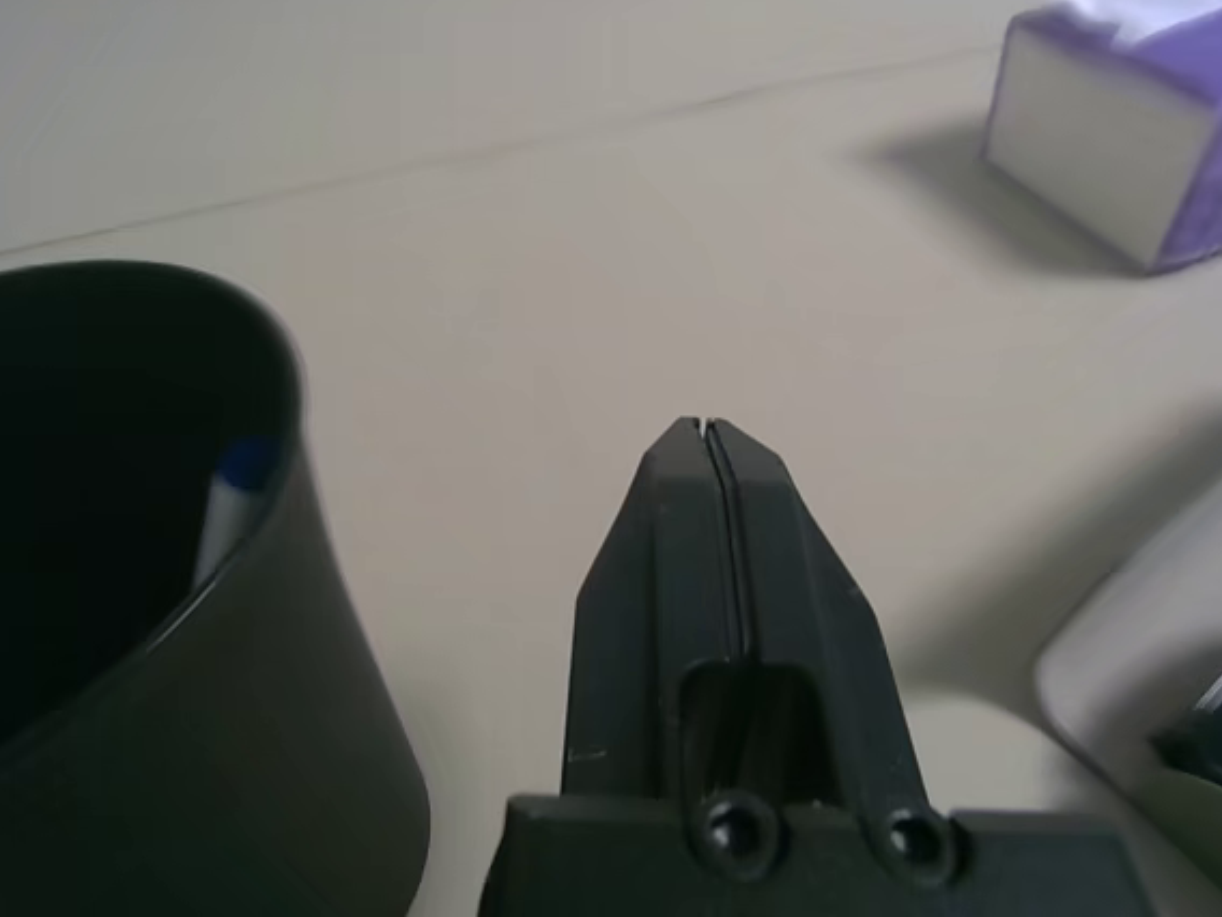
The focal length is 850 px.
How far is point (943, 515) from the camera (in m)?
0.23
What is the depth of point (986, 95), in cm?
40.1
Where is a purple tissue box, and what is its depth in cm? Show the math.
Position in the image: (1171, 143)
Opposite edges: (1148, 40), (1164, 270)
Span in the image = √((1164 − 1148)² + (270 − 40)²) = 231 px
True span ≈ 7.6 cm
Depth = focal length × true span ÷ span in the image = 850 × 7.6 ÷ 231 = 28.0 cm
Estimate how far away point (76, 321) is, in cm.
12.4
